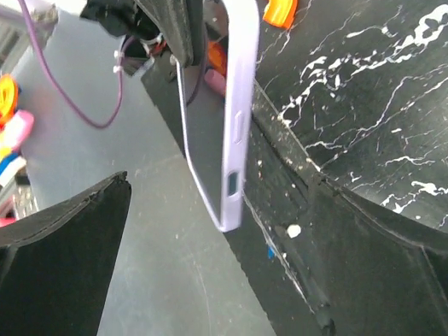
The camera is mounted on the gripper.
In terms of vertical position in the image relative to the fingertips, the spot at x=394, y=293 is further down.
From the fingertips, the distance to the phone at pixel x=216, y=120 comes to 3.2 centimetres.
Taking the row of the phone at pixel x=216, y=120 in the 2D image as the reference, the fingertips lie below it.
